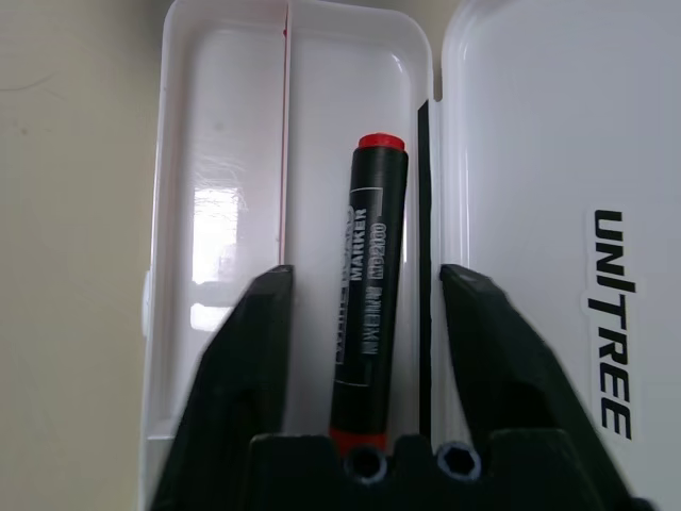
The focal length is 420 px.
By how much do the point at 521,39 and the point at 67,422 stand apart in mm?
177

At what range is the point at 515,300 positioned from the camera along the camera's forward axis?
12.0cm

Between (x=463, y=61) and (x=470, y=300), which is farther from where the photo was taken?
(x=463, y=61)

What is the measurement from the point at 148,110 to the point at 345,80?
67mm

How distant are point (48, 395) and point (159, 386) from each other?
0.106 ft

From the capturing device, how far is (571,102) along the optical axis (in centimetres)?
11.1

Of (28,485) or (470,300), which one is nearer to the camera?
(470,300)

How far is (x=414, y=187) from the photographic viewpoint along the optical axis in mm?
143

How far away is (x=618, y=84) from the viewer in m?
0.102

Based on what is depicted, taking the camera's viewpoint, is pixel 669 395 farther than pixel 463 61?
No

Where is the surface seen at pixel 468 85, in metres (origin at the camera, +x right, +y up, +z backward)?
(0.044, 0.056, -0.137)

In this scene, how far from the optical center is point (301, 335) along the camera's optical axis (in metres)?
0.135

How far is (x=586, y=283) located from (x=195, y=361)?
0.369 ft

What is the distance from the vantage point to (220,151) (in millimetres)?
137

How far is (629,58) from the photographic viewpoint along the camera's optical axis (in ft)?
0.330

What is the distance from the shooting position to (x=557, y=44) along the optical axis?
0.115 metres

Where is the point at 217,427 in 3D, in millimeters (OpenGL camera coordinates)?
(-19, -28, -68)

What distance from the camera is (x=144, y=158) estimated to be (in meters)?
0.135

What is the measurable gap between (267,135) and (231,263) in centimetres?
4.4

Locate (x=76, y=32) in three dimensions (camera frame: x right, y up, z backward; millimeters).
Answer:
(-83, 72, -134)

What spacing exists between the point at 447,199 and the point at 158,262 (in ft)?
0.309
